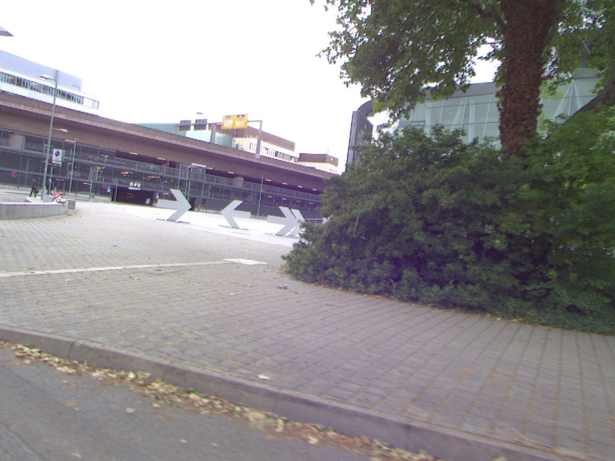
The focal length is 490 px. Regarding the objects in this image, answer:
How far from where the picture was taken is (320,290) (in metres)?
9.15

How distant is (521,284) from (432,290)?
1.67 meters

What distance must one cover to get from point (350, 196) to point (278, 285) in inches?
161

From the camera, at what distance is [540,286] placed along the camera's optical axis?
1089cm

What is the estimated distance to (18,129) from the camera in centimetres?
6760

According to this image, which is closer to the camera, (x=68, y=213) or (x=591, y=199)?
(x=591, y=199)

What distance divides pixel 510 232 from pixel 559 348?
5.23 meters

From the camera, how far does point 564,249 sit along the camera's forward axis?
10142 mm

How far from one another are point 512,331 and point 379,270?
9.16ft

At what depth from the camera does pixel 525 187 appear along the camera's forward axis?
9410 millimetres

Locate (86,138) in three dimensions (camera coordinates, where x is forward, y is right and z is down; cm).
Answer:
(7447, -3379, -1360)

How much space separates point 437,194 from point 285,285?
344 centimetres

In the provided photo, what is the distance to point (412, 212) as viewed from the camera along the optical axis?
1006 centimetres

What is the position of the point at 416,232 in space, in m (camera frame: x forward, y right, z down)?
(9.79, 2.15, 0.05)

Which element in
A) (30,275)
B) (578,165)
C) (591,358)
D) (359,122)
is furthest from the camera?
(359,122)

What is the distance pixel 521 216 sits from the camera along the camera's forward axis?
9.70m

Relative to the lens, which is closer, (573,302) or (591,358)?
(591,358)

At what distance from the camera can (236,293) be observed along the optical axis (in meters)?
7.54

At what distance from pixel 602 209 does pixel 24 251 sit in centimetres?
1138

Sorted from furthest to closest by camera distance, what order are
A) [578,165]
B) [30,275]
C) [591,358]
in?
[578,165], [30,275], [591,358]

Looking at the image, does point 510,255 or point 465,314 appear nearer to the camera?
point 465,314

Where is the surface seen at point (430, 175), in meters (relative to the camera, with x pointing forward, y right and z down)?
(10.23, 2.54, -1.11)

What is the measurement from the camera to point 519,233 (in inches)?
367
